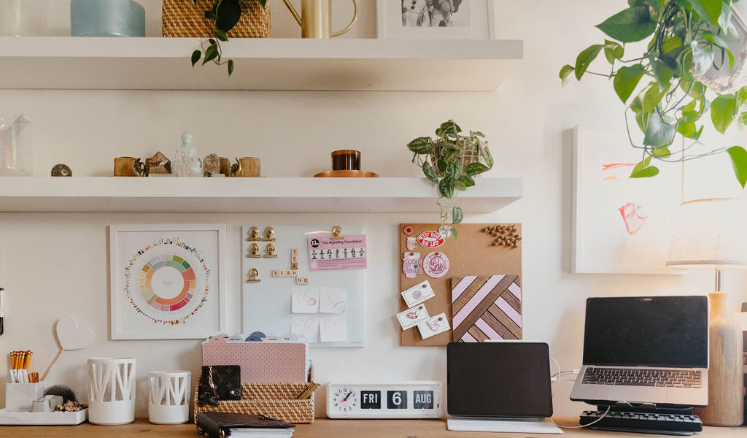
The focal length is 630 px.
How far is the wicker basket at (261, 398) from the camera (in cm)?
178.2
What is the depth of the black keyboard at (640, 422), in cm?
163.9
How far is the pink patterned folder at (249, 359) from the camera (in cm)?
180.9
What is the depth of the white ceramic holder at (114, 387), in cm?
179.8
